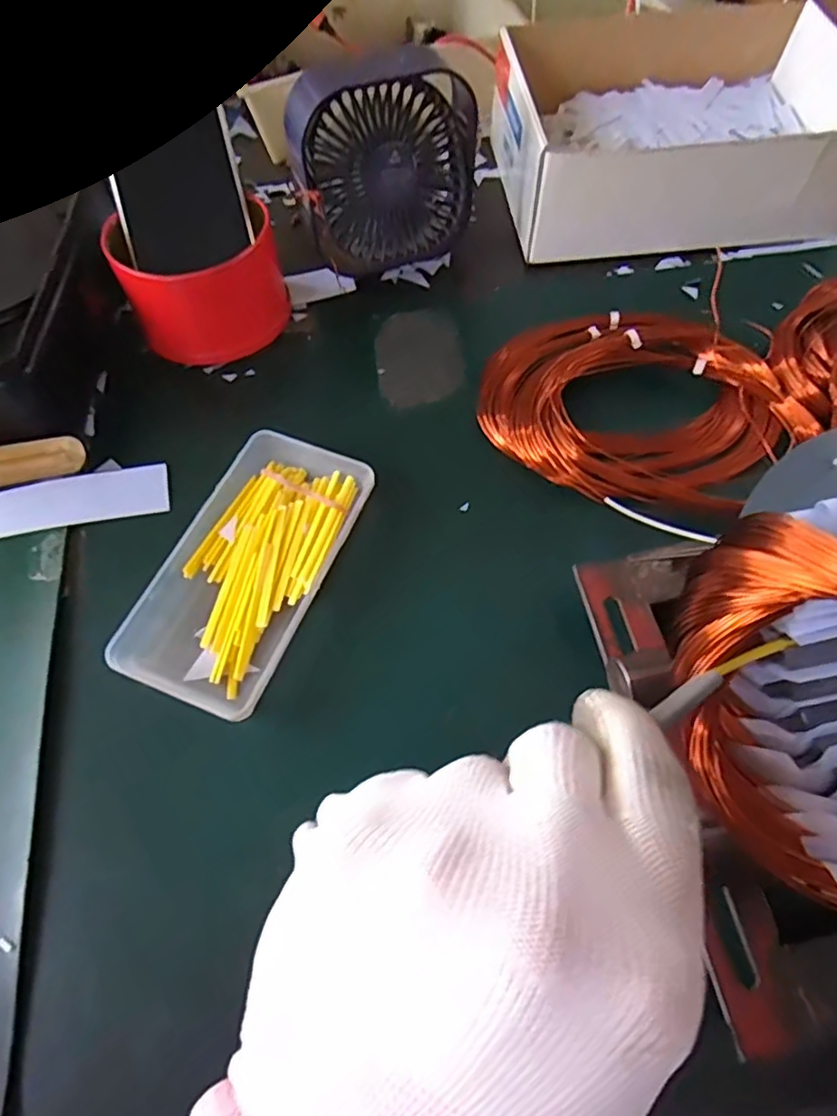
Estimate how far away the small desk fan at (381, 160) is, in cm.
40.8
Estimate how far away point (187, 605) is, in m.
0.316
